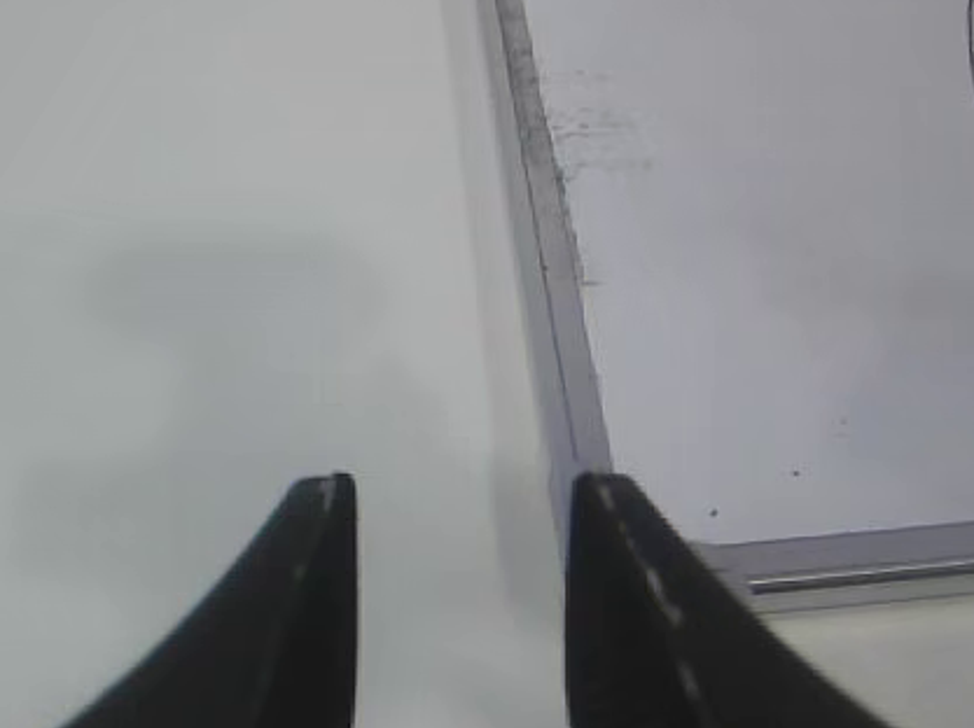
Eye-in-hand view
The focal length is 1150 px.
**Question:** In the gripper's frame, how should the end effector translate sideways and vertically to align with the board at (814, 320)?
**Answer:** right by 11.3 centimetres / down by 7.3 centimetres

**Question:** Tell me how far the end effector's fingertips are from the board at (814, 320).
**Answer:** approx. 26.7 centimetres

